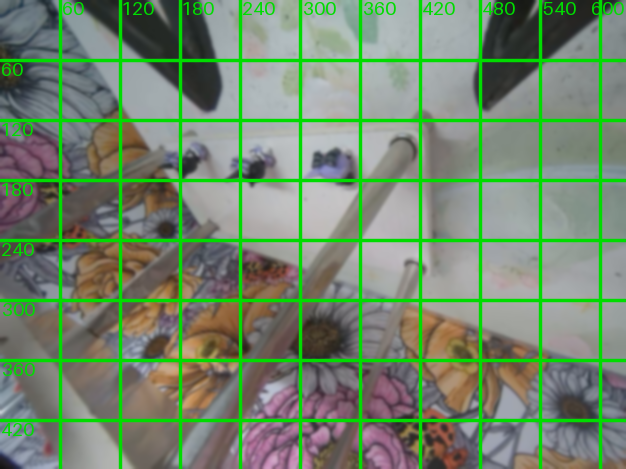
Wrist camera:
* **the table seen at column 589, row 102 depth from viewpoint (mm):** 200
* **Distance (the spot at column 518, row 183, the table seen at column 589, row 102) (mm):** 87
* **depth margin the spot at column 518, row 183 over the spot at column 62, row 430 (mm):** 145
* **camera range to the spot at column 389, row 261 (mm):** 370
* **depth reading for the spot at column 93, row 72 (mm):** 688
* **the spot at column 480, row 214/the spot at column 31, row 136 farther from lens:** spot at column 31, row 136
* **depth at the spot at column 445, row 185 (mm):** 321
